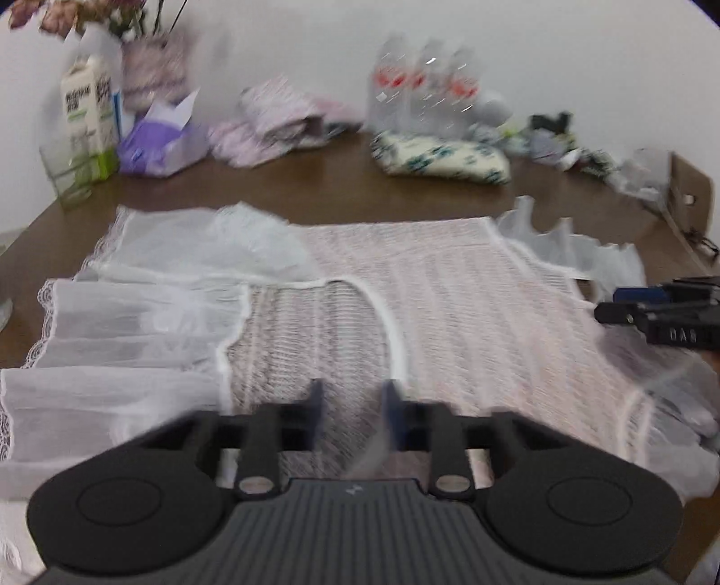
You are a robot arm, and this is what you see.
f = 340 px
| the surface at 365,434-the surface at 473,40 closer to camera | surface at 365,434 |
| the surface at 517,320 farther than the surface at 359,411 by (mm) | 62 |
| distant one of the surface at 555,248, the surface at 208,254 | surface at 555,248 |
| est. distance the surface at 359,411 to the surface at 458,179 (mm) | 402 |
| the surface at 458,179 camera distance (mm) | 454 |
| the surface at 555,248 distance from the surface at 208,254 (mm) | 324 |
